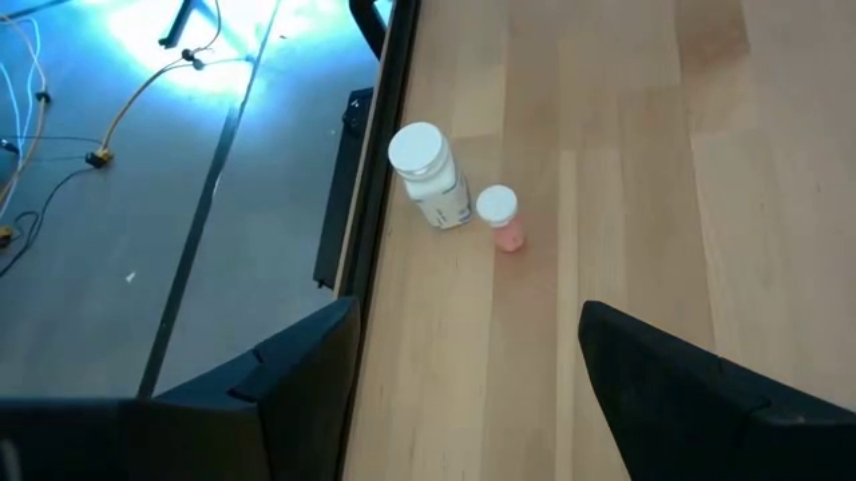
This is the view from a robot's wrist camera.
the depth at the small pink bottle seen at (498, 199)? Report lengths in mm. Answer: ~282 mm
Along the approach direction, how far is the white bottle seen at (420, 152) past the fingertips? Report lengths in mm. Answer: ~196 mm
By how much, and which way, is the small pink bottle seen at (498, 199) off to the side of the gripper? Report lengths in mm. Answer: Right 32 mm
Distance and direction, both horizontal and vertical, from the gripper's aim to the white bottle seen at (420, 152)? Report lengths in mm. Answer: Left 18 mm, up 14 mm
